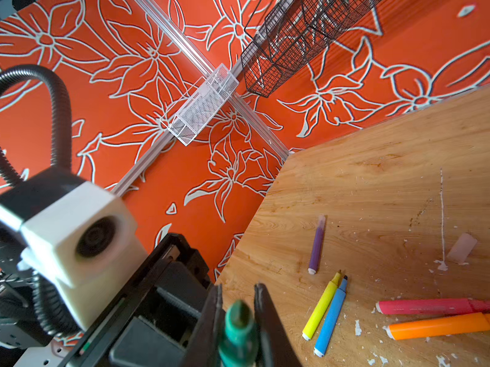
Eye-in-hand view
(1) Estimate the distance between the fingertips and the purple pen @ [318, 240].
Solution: 41.3 cm
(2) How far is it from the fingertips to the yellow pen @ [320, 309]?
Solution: 33.6 cm
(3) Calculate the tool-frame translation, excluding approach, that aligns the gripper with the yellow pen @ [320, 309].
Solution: Right 14.3 cm / down 26.0 cm
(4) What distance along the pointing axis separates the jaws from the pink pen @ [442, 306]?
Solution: 8.9 cm
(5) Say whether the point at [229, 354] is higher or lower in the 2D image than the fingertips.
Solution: Lower
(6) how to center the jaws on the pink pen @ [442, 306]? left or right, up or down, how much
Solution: Right 24.4 cm / down 15.1 cm
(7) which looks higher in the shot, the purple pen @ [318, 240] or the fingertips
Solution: The purple pen @ [318, 240]
